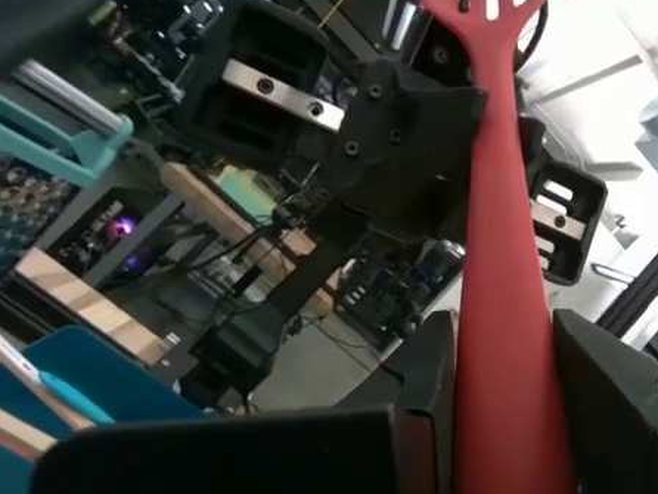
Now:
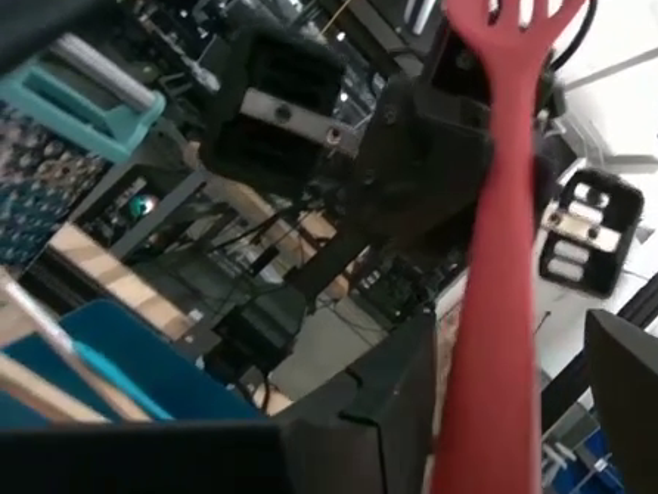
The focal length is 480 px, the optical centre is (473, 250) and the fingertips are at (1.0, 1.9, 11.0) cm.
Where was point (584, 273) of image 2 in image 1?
[551, 263]
